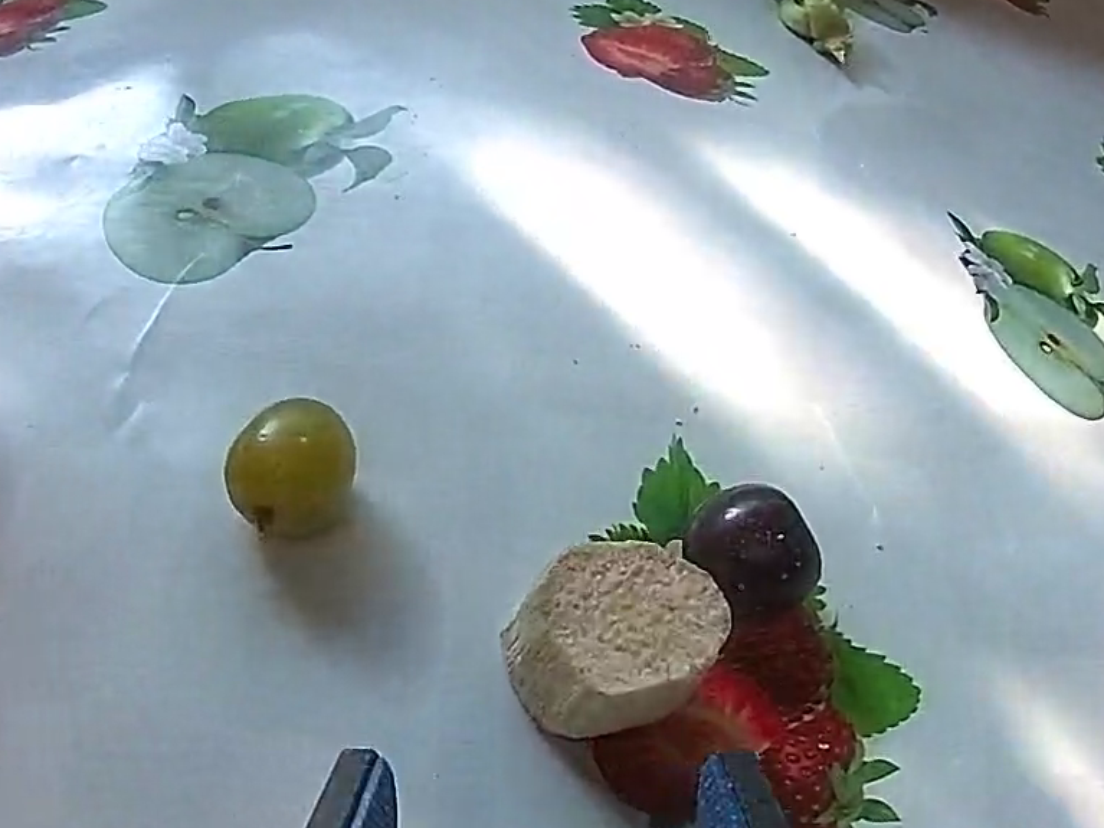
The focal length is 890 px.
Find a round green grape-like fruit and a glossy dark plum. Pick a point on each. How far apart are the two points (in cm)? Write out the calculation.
Round green grape-like fruit: pixel (290, 470), depth ≈ 16.3 cm
Glossy dark plum: pixel (753, 533), depth ≈ 17.0 cm
Offset across the image ≈ 8.9 cm
Depth offset = 17.0 − 16.3 = 0.7 cm
Total distance = √(offset across the image² + depth offset²) = √(8.9² + 0.7²) = 8.9 cm
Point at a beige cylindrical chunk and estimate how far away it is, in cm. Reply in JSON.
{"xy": [621, 641], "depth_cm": 14.8}
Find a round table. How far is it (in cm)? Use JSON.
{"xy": [589, 291], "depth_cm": 22.8}
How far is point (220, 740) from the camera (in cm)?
15.4
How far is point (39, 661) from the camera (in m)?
0.154
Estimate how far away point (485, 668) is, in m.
0.170
